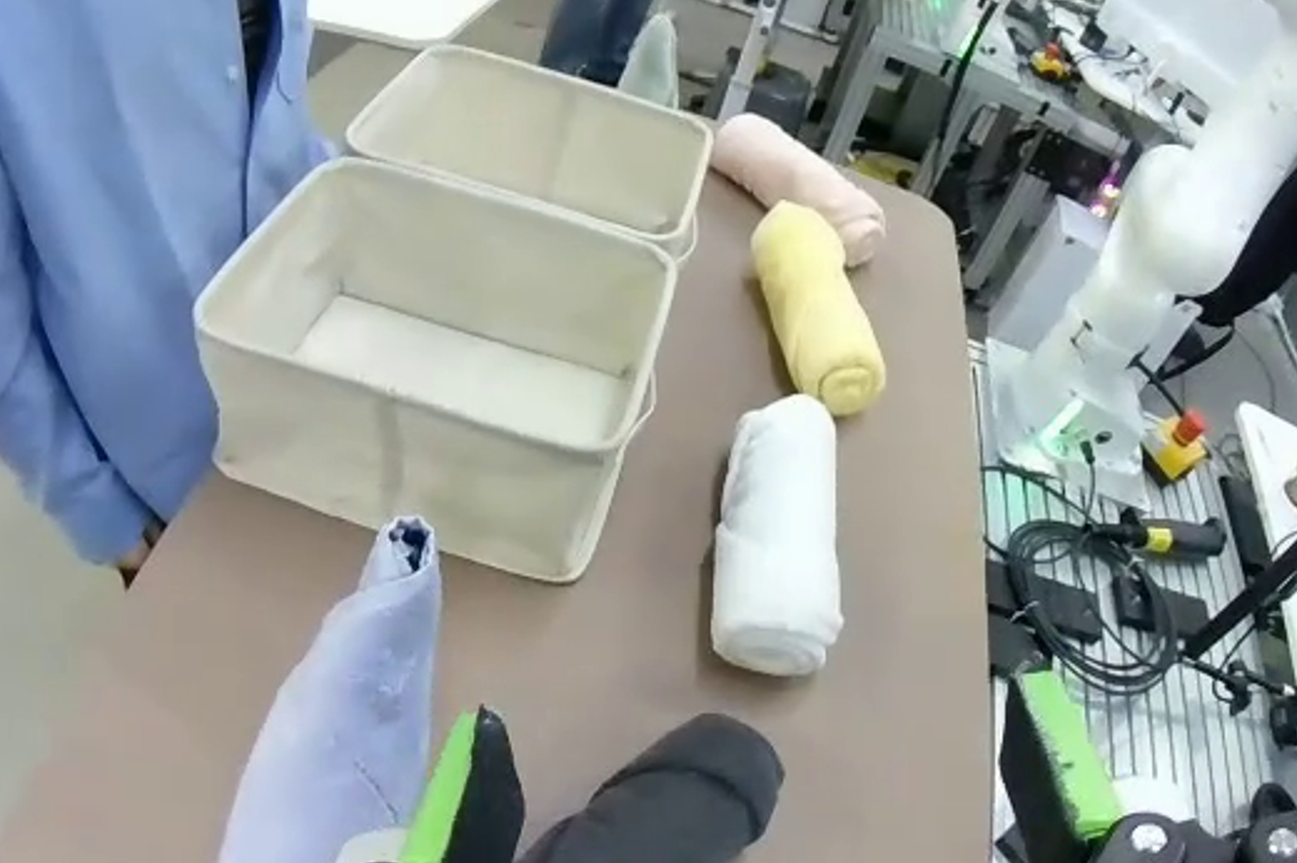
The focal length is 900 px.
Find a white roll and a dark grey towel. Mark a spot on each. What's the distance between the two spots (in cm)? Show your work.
White roll: pixel (774, 607), depth ≈ 55.7 cm
Dark grey towel: pixel (692, 804), depth ≈ 45.7 cm
Offset across the image ≈ 10.6 cm
Depth offset = 55.7 − 45.7 = 10.0 cm
Total distance = √(offset across the image² + depth offset²) = √(10.6² + 10.0²) = 14.6 cm
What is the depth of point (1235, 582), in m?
1.02
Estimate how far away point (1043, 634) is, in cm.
86.2
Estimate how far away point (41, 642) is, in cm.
126.6
